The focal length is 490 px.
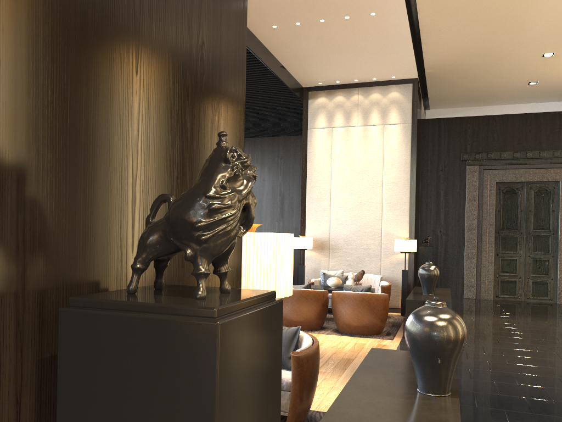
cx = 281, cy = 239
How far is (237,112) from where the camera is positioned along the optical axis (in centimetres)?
131

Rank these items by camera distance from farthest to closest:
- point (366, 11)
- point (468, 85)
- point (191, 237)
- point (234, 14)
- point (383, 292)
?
1. point (468, 85)
2. point (383, 292)
3. point (366, 11)
4. point (234, 14)
5. point (191, 237)

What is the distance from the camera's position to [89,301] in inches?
25.5

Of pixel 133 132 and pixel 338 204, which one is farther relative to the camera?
pixel 338 204

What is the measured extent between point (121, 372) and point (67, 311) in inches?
4.5

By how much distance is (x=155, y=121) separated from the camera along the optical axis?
948mm

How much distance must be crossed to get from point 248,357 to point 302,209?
866 centimetres

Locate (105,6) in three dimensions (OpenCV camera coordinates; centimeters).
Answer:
(-29, -39, 80)

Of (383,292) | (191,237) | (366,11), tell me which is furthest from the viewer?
(383,292)

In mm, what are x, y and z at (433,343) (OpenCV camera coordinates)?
(748, 507, 2388)

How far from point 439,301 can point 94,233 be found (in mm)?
2055

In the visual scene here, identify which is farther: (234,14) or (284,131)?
(284,131)

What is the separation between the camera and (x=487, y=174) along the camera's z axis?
11020mm

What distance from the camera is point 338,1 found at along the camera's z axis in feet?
19.3

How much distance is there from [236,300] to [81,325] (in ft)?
0.67

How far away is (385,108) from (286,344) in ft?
21.0

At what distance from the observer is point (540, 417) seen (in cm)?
362

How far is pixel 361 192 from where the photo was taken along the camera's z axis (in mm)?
8936

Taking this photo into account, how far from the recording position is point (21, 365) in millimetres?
660

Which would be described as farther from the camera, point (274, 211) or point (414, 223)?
point (274, 211)

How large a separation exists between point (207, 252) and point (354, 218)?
333 inches

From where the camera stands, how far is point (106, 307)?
25.1 inches

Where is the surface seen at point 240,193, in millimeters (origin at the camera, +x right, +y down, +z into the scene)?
(-57, -65, 682)
